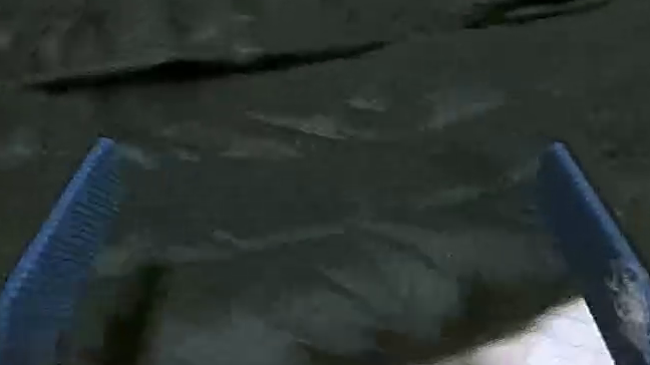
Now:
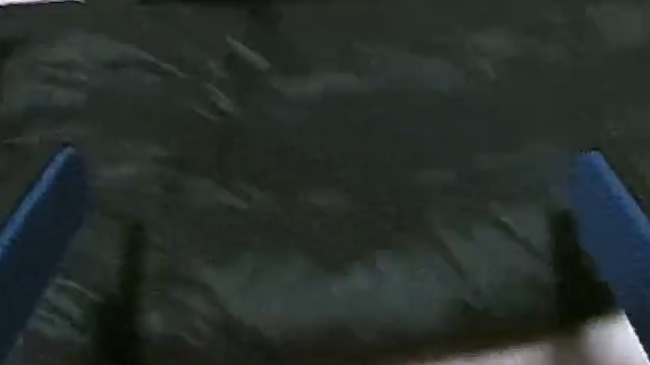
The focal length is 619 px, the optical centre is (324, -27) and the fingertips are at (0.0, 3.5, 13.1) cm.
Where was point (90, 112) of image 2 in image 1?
out of view
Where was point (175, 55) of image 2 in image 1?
[42, 147]
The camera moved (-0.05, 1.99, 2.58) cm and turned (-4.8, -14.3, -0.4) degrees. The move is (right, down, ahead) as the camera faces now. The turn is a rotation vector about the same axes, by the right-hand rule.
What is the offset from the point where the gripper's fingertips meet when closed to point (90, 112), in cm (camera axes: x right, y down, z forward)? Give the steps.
Match in image 1: out of view, so can't triangulate
Estimated depth ~ 18.3 cm
Right of the camera ~ -7.4 cm
Down from the camera ~ 4.4 cm
From the fingertips = (right, down, depth) - fingertips = (-7.4, 4.4, 18.3) - (0.0, 3.5, 13.1) = (-7.4, 0.9, 5.2) cm
Would the fingertips close on that exact spot? no
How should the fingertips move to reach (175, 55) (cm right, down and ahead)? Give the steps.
Match in image 1: (42, 147)
Lens distortion: too large to triangulate
Estimated depth ~ 20.8 cm
Right of the camera = (x - centre x) * depth / focal length = (175 - 324) * 20.8 / 619 = -5.0 cm
Down from the camera = (y - centre y) * depth / focal length = (55 - (-27)) * 20.8 / 619 = 2.8 cm
From the fingertips = (right, down, depth) - fingertips = (-5.0, 2.8, 20.8) - (0.0, 3.5, 13.1) = (-5.0, -0.7, 7.7) cm
Would the fingertips close on that exact spot? no
